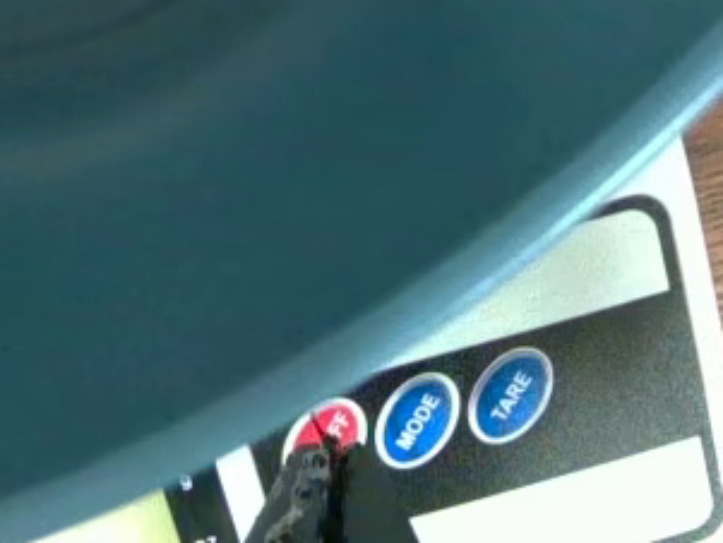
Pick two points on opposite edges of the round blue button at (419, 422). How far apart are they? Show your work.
Physical size ≈ 1.1 cm
Edge pixels: (392, 395), (443, 446)
Size in the image = sqrt((443 - 392)^2 + (446 - 395)^2) = 72 px
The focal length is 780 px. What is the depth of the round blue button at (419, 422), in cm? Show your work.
Distance from the camera = focal length * physical size / size in the image = 780 * 1.1 / 72 = 11.9 cm
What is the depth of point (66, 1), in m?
0.098
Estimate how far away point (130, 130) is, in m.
0.081
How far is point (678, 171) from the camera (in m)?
0.116
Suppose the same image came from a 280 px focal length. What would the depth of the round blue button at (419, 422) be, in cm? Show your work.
Distance from the camera = focal length * physical size / size in the image = 280 * 1.1 / 72 = 4.3 cm
